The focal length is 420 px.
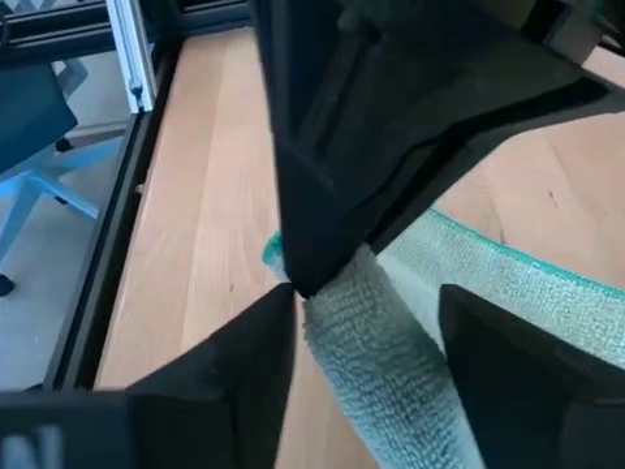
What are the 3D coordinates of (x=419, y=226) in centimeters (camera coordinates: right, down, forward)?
(6.4, -0.5, 24.9)

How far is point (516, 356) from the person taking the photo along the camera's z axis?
0.233 ft

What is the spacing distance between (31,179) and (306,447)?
4.740 feet

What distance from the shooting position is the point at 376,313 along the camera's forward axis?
97 mm

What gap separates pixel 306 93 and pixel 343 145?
0.012 meters

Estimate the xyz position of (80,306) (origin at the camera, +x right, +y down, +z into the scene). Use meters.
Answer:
(-0.142, 0.044, 0.265)

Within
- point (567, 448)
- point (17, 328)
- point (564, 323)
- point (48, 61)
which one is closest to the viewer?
point (567, 448)

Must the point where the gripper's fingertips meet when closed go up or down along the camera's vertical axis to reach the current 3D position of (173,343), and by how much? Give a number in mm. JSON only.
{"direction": "down", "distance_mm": 43}

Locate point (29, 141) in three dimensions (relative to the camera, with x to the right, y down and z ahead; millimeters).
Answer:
(-734, -242, 1122)

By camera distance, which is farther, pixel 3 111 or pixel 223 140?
pixel 3 111

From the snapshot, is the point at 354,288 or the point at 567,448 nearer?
the point at 567,448

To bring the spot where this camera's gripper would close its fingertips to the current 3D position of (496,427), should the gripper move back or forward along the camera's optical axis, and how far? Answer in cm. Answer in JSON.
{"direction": "back", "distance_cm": 3.1}

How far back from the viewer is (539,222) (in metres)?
0.238

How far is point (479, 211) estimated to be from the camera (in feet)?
0.818

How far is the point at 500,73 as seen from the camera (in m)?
0.063

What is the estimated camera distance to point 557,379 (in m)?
0.061

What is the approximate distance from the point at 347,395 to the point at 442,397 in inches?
0.87

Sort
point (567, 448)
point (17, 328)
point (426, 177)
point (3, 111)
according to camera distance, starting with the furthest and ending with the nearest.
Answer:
point (17, 328), point (3, 111), point (426, 177), point (567, 448)

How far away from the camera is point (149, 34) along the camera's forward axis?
1.380ft

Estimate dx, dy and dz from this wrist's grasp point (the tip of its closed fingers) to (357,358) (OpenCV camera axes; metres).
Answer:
(-0.005, 0.010, -0.013)

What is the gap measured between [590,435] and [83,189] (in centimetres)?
176.3

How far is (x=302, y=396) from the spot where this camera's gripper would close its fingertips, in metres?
0.120

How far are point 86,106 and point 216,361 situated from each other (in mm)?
1964

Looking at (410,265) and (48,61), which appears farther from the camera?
(48,61)

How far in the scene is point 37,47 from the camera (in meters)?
0.438

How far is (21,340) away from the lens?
126.6cm

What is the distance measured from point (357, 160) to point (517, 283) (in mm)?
174
